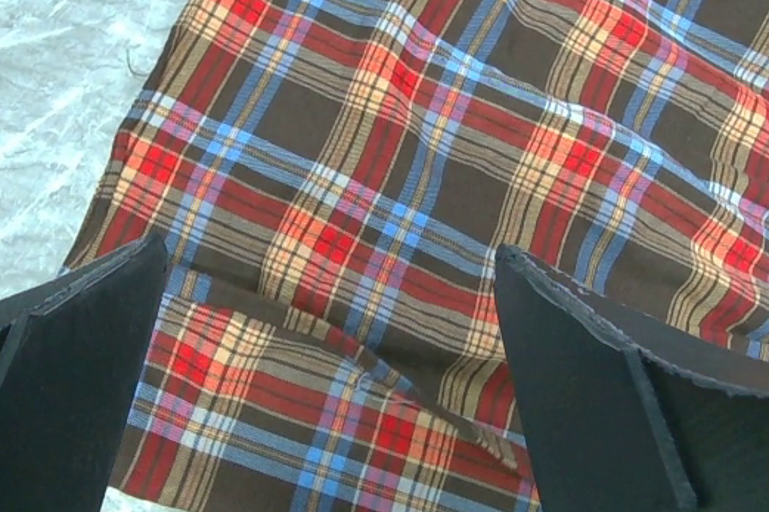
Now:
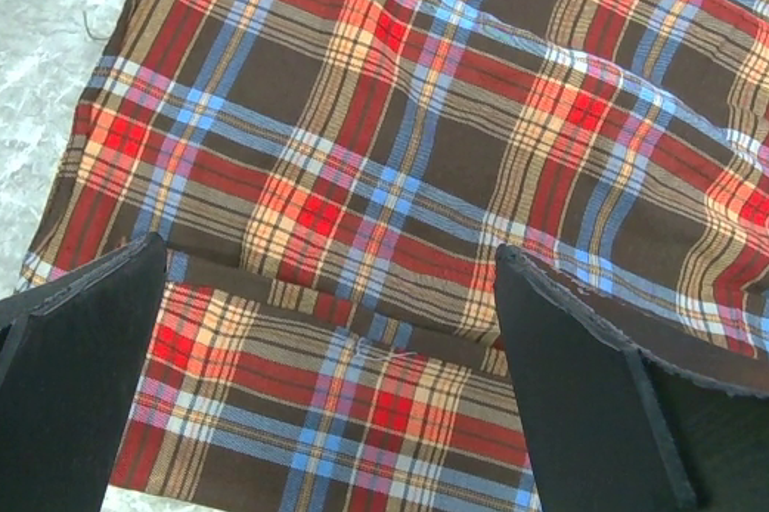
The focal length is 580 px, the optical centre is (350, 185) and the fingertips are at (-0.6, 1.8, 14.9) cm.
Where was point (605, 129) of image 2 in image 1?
[599, 175]
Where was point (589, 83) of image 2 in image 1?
[584, 133]
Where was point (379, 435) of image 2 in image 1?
[382, 457]
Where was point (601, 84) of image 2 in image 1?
[595, 135]
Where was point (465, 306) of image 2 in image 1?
[468, 334]
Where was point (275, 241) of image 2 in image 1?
[292, 266]
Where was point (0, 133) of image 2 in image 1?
[43, 156]
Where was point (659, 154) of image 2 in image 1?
[648, 201]
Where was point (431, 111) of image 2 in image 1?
[440, 153]
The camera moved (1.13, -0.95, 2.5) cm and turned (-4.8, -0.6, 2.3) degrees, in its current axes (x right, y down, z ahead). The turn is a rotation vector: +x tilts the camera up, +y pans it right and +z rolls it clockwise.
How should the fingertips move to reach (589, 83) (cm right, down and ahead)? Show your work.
Same point in image 1: (584, 133)
Lens distortion: small, but there's too little parallax to triangulate reliably
Depth by eye: about 32.7 cm
Right of the camera = (x - centre x) * depth / focal length = (589 - 350) * 32.7 / 580 = 13.5 cm
Down from the camera = (y - centre y) * depth / focal length = (83 - 185) * 32.7 / 580 = -5.8 cm
Offset = (right, down, depth) - fingertips = (13.5, -5.8, 32.7) - (-0.6, 1.8, 14.9) = (14.1, -7.6, 17.8) cm
Would the fingertips close on that exact spot? no
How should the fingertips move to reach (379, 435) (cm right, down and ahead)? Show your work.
Same point in image 1: (382, 457)
Lens distortion: small
With the camera's turn undone = (382, 457) rotated by (4.8, 0.6, -2.3) degrees = (396, 398)
Shift in y = 398 - 435 = -37 px
Pixels from centre = 398 - 185 = 213 px
Depth = (focal length * move down - pixels from centre * move ahead) / shift = (580 * (-0.95) - 213 * 2.5) / (-37) = (-551 - 532.5) / (-37) = -1083.5 / (-37) = 29.3 cm
Right of the camera = (x - centre x) * depth / focal length = (379 - 350) * 29.3 / 580 = 1.5 cm
Down from the camera = (y - centre y) * depth / focal length = (435 - 185) * 29.3 / 580 = 12.6 cm
Offset = (right, down, depth) - fingertips = (1.5, 12.6, 29.3) - (-0.6, 1.8, 14.9) = (2.1, 10.8, 14.4) cm
Would the fingertips close on that exact spot? no
